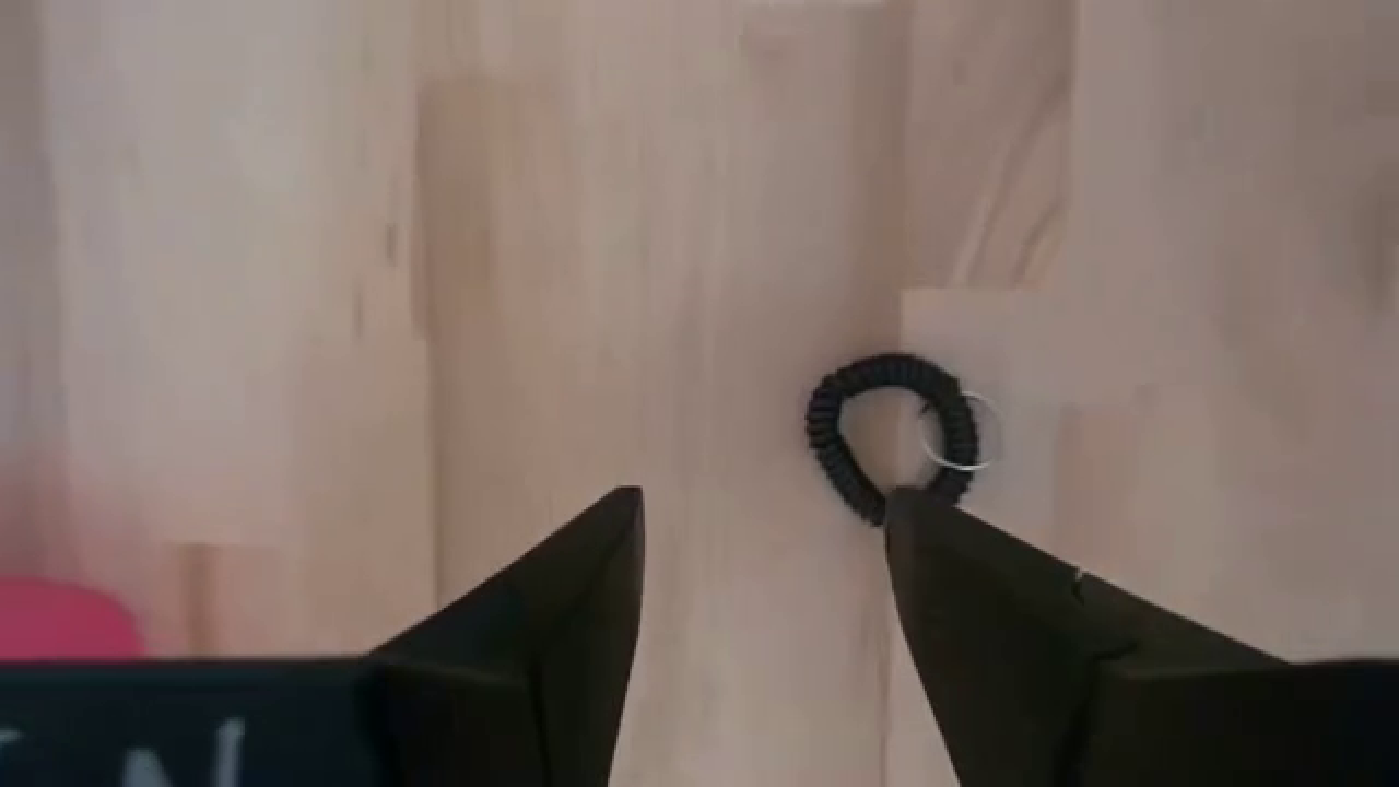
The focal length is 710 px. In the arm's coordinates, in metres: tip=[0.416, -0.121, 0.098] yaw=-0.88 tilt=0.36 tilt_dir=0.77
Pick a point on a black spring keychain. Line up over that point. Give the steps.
Black spring keychain: pixel (897, 370)
Where the gripper would land: (751, 466)
Offset right in the image ≈ 0.041 m
Offset up in the image ≈ 0.028 m
Image right, in the arm's axes = (cos(yaw), sin(yaw)) = (cos(-0.88), sin(-0.88)) = (0.637, -0.771)
Image up, in the arm's axes = (-sin(yaw), cos(yaw)) = (0.771, 0.637)
Move = offset right × image right + offset up × image up = 0.041 × (0.637, -0.771) + 0.028 × (0.771, 0.637) = (0.048, -0.014) m
Goal = tip + move = (0.416, -0.121) + (0.048, -0.014) = (0.464, -0.135) m
Distance to move = √(0.048² + (-0.014)²) = 0.050 m
Lined up to begin with (within 0.02 m)? 0.050 ≥ 0.02, so no
